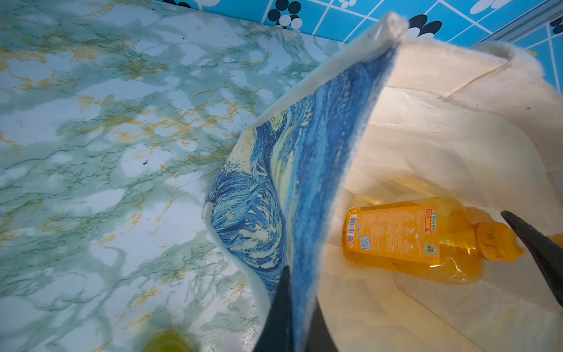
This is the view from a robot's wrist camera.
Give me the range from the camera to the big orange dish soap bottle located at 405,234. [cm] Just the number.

22.9

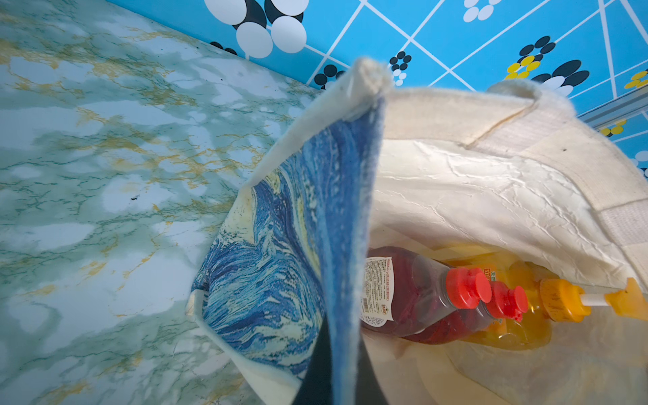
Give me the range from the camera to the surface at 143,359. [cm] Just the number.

21.3

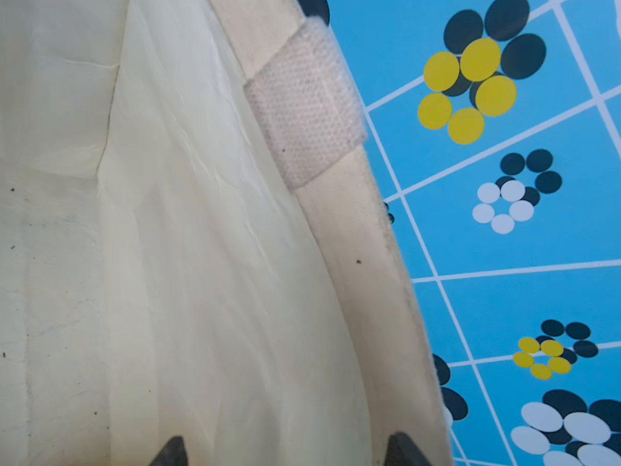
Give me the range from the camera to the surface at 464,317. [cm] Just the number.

45.5

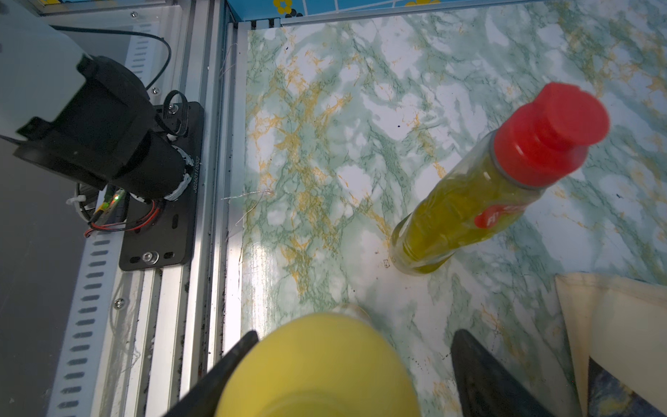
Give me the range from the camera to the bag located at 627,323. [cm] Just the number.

16.2

